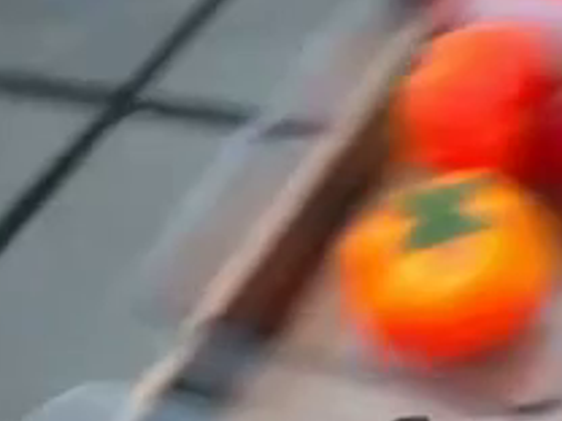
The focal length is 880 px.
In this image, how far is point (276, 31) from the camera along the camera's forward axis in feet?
7.322

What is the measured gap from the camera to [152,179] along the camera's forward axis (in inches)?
77.48

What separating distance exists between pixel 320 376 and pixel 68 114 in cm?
195.8

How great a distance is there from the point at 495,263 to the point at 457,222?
23 mm

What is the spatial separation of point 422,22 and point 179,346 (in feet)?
0.637

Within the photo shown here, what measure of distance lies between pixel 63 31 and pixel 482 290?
2.368 metres

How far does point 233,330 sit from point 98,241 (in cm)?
151.7

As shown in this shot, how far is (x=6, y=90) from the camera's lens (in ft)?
7.912

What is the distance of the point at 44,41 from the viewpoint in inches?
100.08

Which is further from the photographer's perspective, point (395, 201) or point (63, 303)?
point (63, 303)

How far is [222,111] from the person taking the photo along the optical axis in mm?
2061

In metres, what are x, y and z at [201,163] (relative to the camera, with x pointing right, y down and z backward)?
(-0.155, -0.095, -1.954)

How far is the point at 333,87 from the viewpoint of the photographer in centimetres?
41.4

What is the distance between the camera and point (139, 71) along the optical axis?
2291mm

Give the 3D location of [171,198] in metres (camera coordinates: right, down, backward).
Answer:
(-0.211, -0.020, -1.902)

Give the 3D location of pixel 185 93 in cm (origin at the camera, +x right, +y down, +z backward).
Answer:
(-20.4, -26.5, -216.0)

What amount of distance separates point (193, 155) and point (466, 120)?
1626 millimetres

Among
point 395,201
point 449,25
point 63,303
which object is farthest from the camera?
point 63,303

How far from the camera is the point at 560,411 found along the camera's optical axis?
1.078 ft

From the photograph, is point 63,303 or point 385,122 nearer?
point 385,122

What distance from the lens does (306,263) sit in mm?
420

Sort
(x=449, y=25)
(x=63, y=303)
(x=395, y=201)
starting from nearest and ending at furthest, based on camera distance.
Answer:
(x=395, y=201)
(x=449, y=25)
(x=63, y=303)
